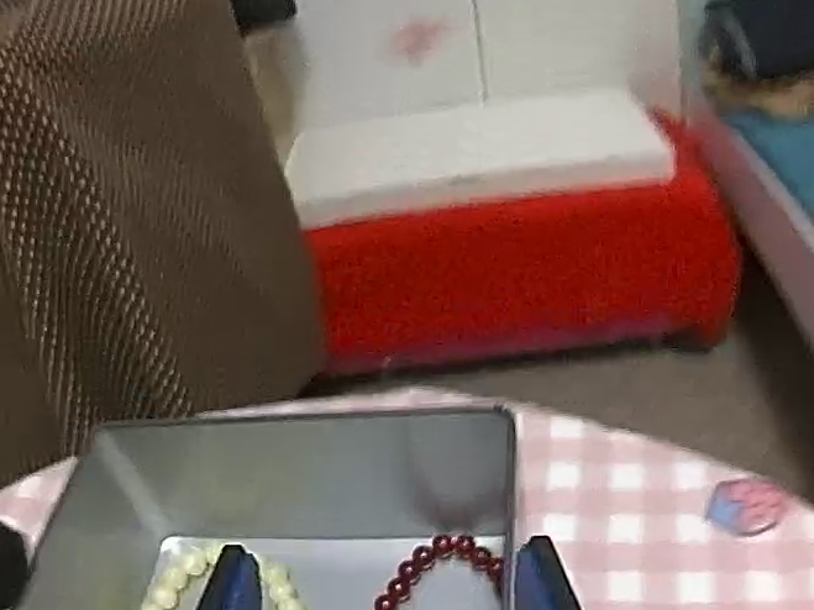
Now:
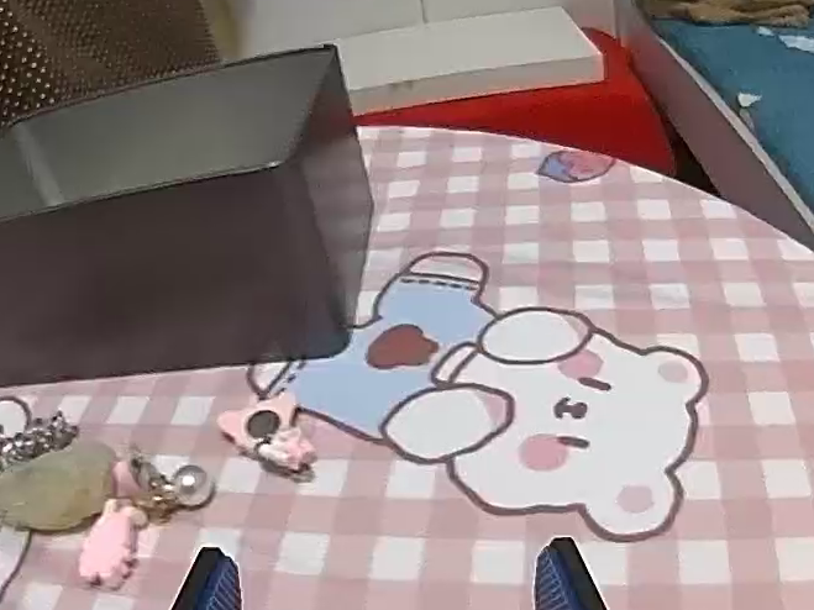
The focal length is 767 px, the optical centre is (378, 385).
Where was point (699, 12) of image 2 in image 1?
[774, 108]
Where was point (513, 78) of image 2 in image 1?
[581, 175]
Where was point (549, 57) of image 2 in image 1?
[617, 151]
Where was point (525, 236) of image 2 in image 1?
out of view
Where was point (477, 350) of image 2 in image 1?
out of view
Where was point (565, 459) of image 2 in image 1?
out of view
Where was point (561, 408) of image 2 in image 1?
out of view
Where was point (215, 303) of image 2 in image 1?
out of view
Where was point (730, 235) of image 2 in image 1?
out of view
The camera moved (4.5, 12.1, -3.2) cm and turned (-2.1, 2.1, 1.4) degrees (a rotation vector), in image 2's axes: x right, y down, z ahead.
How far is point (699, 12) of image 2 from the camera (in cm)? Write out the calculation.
Same point in image 1: (774, 108)
Lens distortion: too large to triangulate
Depth by eye: about 107.8 cm
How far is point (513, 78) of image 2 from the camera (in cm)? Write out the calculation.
Same point in image 1: (581, 175)
Lens distortion: too large to triangulate
Depth by eye: about 116.9 cm
